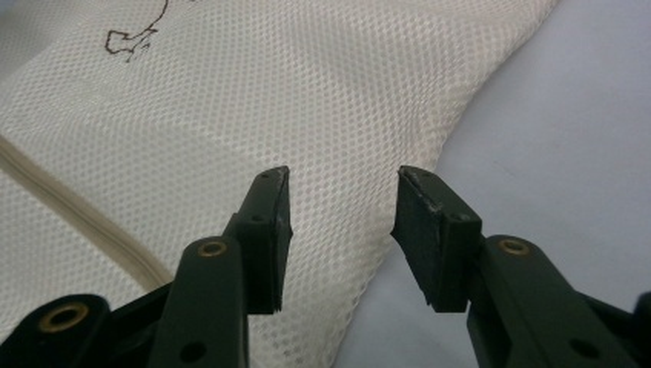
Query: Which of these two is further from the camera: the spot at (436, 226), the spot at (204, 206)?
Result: The spot at (204, 206) is further away.
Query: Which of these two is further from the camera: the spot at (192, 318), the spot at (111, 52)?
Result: The spot at (111, 52) is further away.
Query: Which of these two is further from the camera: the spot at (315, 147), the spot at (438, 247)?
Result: The spot at (315, 147) is further away.
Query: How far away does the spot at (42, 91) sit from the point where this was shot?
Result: 0.204 m.
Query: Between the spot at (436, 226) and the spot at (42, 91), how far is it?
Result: 0.247 m or so.
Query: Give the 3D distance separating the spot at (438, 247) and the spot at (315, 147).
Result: approx 0.101 m
